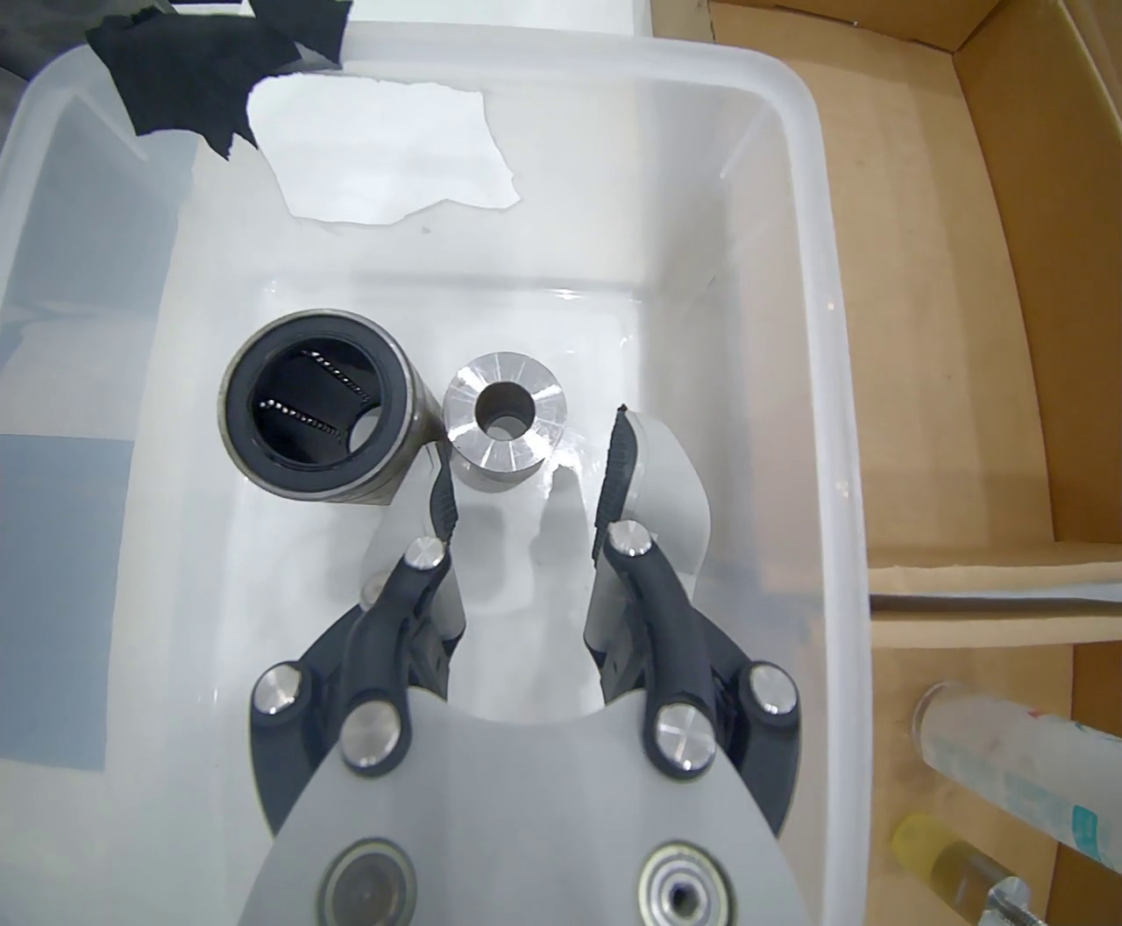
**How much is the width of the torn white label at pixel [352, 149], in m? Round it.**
0.07m, roughly.

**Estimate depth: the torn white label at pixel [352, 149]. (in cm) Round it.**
Somewhere near 12cm.

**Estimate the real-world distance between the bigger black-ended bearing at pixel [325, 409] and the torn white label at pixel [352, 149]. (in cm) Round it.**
Estimated: 8cm.

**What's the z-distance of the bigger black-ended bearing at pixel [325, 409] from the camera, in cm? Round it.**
14cm.

